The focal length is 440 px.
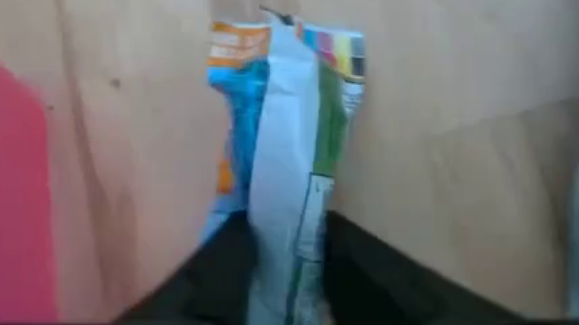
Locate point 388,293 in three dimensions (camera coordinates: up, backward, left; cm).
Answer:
(-2.0, -7.0, -1.5)

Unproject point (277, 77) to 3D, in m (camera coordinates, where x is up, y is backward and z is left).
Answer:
(0.018, -0.092, 0.003)

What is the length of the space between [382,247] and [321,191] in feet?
0.053

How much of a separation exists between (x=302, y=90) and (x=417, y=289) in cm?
4.5

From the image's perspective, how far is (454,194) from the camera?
111 millimetres

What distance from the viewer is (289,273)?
9.0cm

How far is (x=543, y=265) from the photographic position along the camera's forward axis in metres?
0.111

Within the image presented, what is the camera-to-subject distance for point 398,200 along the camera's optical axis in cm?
11.0

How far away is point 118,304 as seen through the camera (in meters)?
0.108

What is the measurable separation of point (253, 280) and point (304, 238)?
0.045 feet

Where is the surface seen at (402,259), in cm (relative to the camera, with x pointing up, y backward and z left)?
(-1.7, -8.1, -2.0)

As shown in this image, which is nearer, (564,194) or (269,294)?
(269,294)

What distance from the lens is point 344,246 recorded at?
8.8 centimetres

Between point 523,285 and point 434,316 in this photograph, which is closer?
point 434,316

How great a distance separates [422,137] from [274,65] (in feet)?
0.140

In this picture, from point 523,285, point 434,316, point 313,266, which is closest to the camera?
point 434,316

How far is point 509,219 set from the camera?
111 millimetres

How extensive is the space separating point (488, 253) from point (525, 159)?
2.4 cm

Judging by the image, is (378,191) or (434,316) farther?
(378,191)

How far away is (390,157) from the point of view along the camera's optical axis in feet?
0.359

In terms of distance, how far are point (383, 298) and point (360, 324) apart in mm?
13

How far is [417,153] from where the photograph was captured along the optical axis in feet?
0.363

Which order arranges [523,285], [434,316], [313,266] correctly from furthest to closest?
[523,285]
[313,266]
[434,316]
